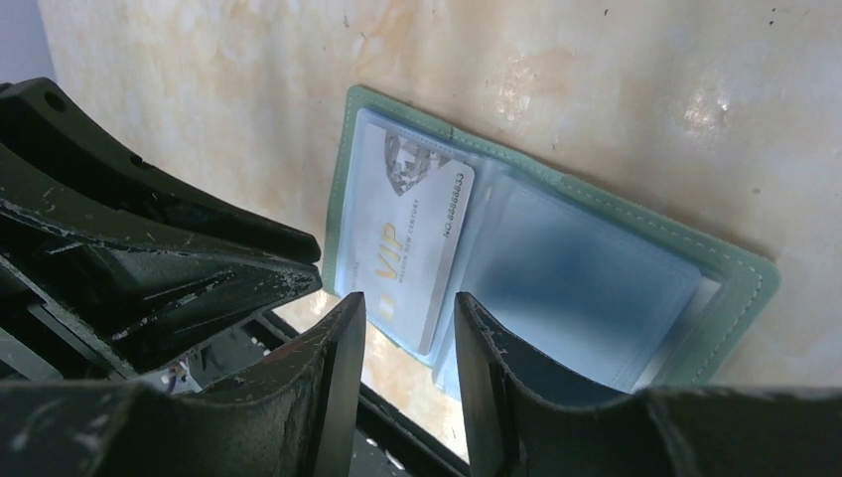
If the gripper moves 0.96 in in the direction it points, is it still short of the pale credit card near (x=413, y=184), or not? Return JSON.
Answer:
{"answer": true}
